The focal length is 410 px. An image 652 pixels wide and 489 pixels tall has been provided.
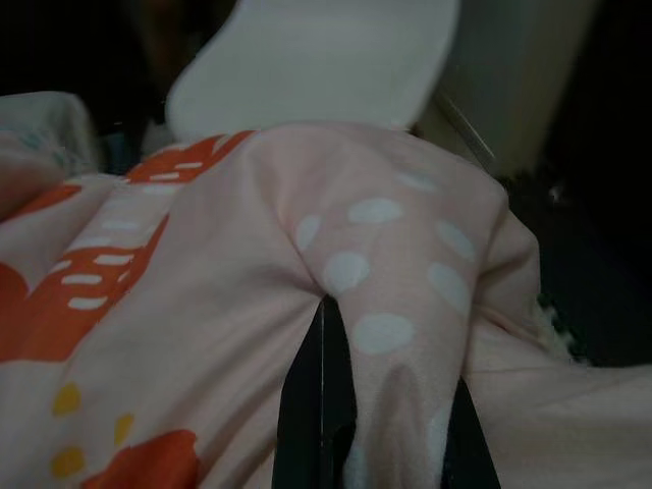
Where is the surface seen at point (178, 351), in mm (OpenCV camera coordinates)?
(-41, 31, 113)

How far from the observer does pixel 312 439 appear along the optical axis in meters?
0.066

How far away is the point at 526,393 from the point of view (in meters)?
0.092

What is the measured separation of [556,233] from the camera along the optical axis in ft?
3.134

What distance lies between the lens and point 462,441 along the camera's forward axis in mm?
64

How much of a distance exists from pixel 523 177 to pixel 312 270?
1103 mm

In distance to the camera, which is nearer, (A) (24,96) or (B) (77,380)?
(B) (77,380)

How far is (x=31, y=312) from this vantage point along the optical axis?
15.5cm

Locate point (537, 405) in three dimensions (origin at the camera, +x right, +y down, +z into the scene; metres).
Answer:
(0.046, 0.036, 0.090)

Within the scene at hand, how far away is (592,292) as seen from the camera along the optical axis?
865 mm

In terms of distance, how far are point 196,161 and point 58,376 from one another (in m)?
0.135

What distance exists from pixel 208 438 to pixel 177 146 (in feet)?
0.668

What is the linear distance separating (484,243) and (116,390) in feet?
0.358

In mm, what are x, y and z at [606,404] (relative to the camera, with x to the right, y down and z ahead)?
(59, 34, 86)

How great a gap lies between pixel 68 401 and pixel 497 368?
0.116 metres

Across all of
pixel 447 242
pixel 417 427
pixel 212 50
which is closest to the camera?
pixel 417 427

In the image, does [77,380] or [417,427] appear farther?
[77,380]

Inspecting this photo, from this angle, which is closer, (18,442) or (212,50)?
(18,442)

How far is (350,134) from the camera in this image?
147 mm

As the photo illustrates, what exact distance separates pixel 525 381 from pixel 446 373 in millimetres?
34

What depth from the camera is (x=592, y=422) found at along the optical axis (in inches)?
3.36

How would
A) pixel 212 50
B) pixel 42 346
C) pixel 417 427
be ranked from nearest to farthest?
pixel 417 427, pixel 42 346, pixel 212 50

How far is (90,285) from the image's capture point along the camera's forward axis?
16.3 cm
